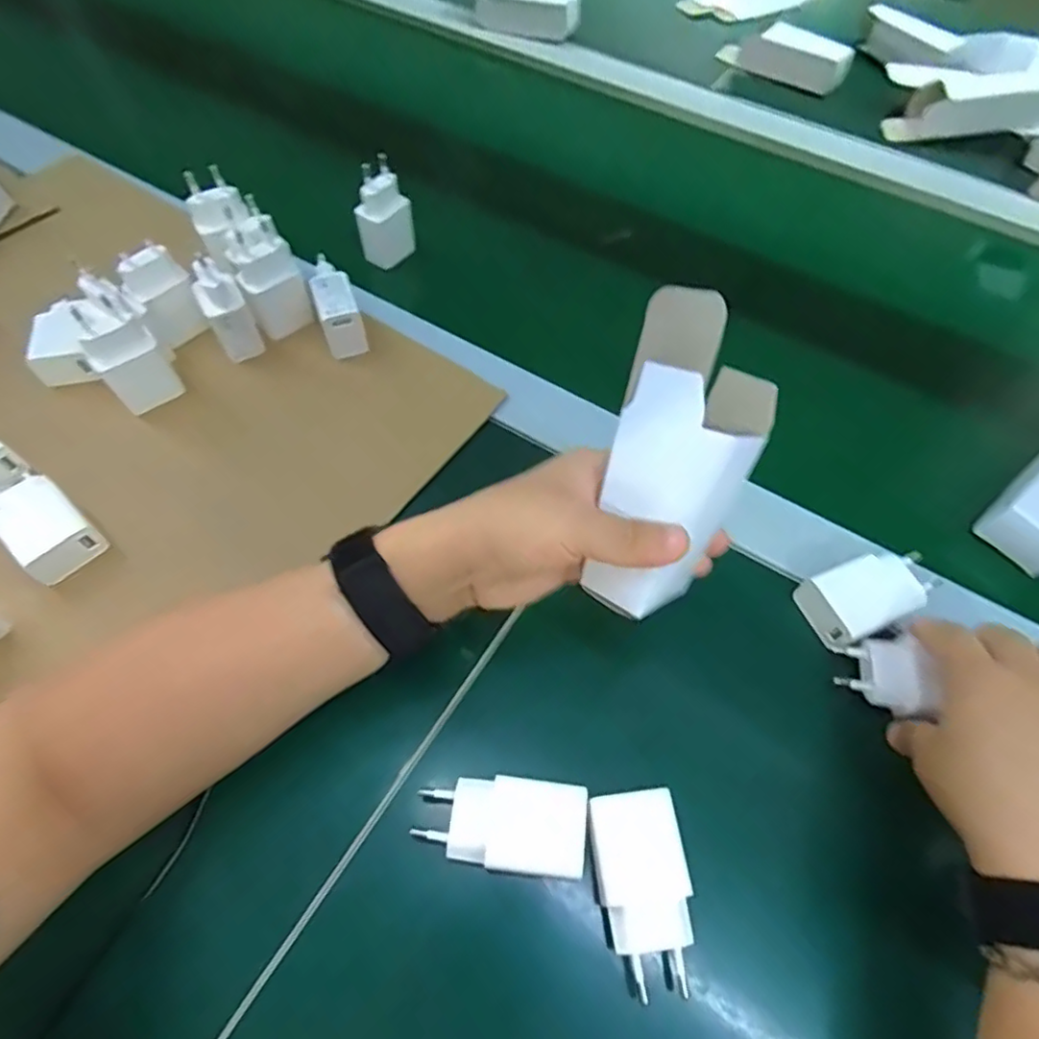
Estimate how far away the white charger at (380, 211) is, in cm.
49.8
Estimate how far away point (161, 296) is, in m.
0.419
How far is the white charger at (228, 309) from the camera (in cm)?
42.9
